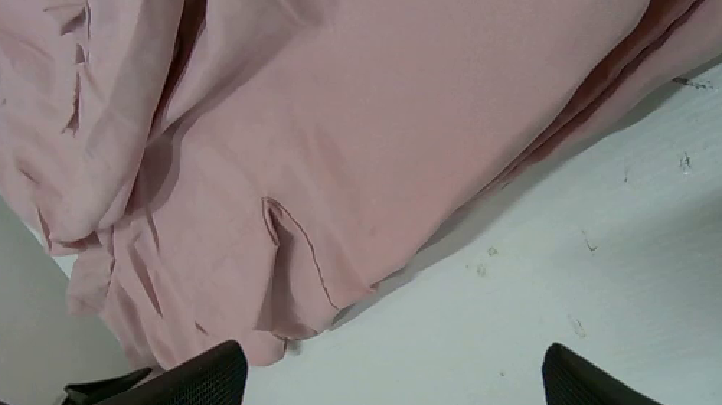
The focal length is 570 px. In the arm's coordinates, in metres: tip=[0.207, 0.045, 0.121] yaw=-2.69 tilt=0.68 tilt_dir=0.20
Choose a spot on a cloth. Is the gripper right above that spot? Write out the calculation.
Cloth: pixel (241, 118)
Where the gripper would land: (583, 176)
Gap right in the picture ≈ -0.194 m
Gap up in the picture ≈ -0.029 m (as if seen from straight overhead; perspective puts the point's pixel above the landing spot)
Picture right, in the arm's axes = (cos(yaw), sin(yaw)) = (cos(-2.69), sin(-2.69)) = (-0.900, -0.436)
Picture up, in the arm's axes = (-sin(yaw), cos(yaw)) = (0.436, -0.900)
Move = gap right × picture right + gap up × picture up = -0.194 × (-0.900, -0.436) + (-0.029) × (0.436, -0.900) = (0.162, 0.111) m
Goal = tip + move = (0.207, 0.045) + (0.162, 0.111) = (0.369, 0.156) m
Length of the move = √(0.162² + 0.111²) = 0.196 m
Lined up (within 0.02 m)? 0.196 ≥ 0.02, so no
